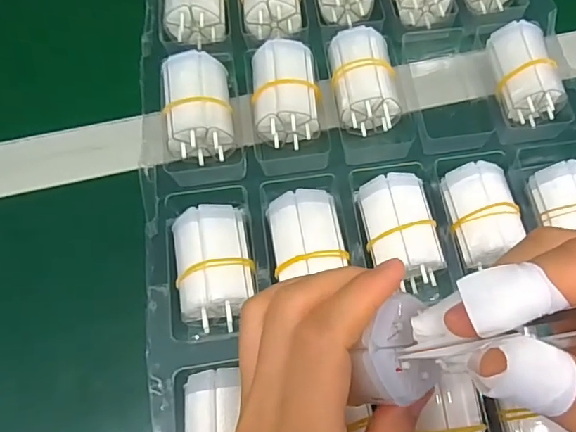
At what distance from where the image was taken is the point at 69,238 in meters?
0.550

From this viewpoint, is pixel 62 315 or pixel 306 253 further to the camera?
pixel 62 315

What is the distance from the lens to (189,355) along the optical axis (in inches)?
10.38

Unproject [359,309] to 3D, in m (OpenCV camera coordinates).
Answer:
(0.024, 0.031, 0.160)

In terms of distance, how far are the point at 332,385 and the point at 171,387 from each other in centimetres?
12.7

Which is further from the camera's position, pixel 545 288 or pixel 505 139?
pixel 505 139

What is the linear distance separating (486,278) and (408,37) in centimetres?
24.1

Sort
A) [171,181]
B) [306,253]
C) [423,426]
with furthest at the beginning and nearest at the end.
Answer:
[171,181]
[306,253]
[423,426]

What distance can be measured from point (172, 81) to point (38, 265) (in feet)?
0.996

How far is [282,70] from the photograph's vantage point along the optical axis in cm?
30.9

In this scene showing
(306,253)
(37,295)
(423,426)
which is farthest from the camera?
(37,295)

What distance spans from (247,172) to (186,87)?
0.061 m

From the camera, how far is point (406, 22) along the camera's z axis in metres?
0.352

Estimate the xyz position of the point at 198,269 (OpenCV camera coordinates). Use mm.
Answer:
(-44, 28, 261)

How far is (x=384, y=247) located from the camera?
265 mm

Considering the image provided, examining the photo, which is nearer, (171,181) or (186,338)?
(186,338)

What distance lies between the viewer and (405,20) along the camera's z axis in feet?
1.156

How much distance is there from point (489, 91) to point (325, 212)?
0.510ft

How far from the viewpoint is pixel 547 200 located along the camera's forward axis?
269 millimetres

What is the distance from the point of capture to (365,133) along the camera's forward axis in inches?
12.53

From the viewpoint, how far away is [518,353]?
0.403 ft

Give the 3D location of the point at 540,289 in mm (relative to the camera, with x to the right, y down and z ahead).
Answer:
(70, 20, 126)

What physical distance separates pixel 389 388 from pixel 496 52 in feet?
0.816
